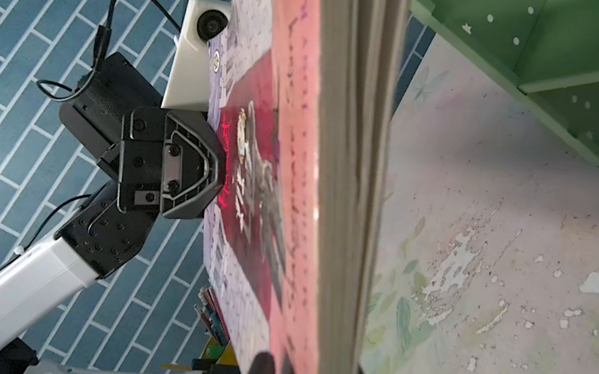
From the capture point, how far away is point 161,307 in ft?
2.51

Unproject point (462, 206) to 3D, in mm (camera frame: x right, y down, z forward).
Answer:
(198, 19, 507)

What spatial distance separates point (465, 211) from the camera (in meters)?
0.50

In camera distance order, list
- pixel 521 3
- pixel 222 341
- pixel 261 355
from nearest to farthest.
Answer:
pixel 261 355
pixel 521 3
pixel 222 341

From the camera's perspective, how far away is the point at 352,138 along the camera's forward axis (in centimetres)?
6.7

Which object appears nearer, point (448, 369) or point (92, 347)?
point (448, 369)

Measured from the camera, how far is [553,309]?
0.35 meters

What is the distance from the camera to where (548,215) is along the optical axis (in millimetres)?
398

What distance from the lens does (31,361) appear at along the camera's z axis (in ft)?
1.43

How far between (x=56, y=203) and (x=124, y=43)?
0.924 feet

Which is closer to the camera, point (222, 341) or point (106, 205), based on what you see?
point (106, 205)

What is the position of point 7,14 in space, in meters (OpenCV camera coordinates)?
(-0.485, -0.270, 0.650)

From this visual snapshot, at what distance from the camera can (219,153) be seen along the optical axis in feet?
0.82

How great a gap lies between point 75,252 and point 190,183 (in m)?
0.16

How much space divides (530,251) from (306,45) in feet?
1.31

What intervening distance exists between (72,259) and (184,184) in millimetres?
159

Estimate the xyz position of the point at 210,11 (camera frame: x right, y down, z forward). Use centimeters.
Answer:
(-5.3, -9.8, 23.4)

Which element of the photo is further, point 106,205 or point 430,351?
point 430,351

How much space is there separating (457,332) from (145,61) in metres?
0.63

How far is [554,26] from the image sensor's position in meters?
0.32

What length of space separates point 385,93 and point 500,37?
0.32m

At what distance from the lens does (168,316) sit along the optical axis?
2.527ft

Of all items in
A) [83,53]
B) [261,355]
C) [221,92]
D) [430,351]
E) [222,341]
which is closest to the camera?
[261,355]
